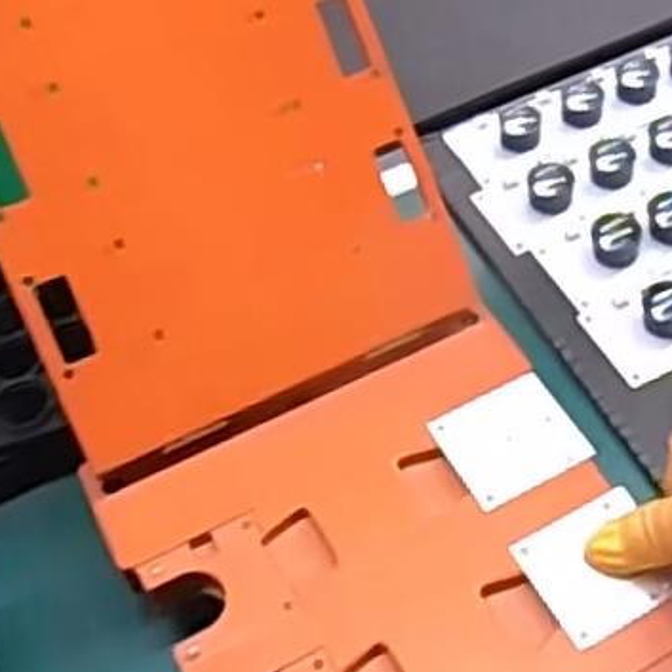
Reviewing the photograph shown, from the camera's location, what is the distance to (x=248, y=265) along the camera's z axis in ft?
1.525

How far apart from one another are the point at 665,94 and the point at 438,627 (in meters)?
0.315

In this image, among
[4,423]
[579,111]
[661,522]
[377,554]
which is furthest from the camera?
[579,111]

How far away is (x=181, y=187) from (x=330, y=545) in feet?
0.460

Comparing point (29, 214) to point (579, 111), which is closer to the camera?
point (29, 214)

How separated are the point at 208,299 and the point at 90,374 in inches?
1.96

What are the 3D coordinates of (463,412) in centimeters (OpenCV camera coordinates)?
(4.8, 2.9, 46.5)

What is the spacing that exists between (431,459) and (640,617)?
0.311 feet

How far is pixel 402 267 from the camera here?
18.84 inches

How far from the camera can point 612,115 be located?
23.48 inches

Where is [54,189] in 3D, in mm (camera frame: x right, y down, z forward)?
(-99, -52, 443)

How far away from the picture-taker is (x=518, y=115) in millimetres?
592

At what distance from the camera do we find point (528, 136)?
0.587 metres

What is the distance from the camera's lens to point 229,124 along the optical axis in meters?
0.458

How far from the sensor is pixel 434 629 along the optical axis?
41.6cm

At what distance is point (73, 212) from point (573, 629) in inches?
8.87

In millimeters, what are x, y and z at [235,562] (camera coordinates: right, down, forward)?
(-35, 79, 440)

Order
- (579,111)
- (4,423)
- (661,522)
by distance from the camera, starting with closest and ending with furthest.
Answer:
1. (661,522)
2. (4,423)
3. (579,111)

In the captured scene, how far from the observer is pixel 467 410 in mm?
465

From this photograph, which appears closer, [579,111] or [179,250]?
[179,250]

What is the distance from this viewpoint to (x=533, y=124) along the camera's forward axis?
58.8cm

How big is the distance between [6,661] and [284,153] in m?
0.209
